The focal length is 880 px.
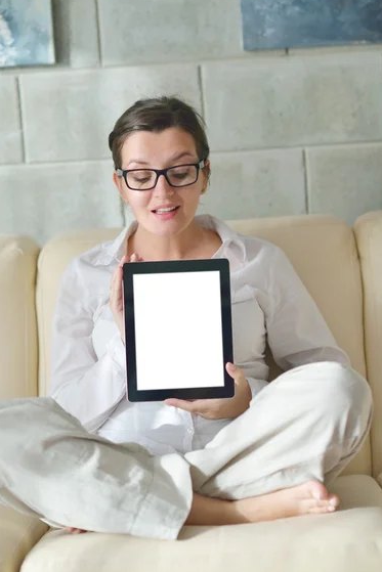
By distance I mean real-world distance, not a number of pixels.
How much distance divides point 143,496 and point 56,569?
0.17m

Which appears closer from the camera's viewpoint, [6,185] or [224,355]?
[224,355]

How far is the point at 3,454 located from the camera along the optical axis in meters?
1.37

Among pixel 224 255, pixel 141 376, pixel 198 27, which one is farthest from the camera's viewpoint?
pixel 198 27

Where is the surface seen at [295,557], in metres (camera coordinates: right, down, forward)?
(0.15, 0.38, 1.24)

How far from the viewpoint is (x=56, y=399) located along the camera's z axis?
171cm

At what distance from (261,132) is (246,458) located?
3.39ft

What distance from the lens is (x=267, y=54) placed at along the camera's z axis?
85.9 inches

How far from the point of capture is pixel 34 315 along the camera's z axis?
1.92 metres

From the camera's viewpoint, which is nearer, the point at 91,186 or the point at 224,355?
the point at 224,355

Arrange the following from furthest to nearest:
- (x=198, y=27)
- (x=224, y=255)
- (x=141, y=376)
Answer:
(x=198, y=27)
(x=224, y=255)
(x=141, y=376)

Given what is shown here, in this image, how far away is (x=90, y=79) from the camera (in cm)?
220

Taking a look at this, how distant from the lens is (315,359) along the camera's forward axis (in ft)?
5.74

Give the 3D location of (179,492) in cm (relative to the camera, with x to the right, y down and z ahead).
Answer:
(-2, 32, 138)

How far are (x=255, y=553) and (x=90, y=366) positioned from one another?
624 mm

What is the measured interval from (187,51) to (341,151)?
455mm

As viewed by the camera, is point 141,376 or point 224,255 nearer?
point 141,376

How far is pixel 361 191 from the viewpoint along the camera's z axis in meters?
2.22

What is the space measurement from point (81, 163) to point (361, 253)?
756 mm

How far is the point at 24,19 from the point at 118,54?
9.5 inches

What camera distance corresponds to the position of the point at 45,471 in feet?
4.47

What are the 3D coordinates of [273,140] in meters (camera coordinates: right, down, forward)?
(0.21, -0.36, 2.20)

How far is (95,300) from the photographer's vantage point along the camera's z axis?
181cm
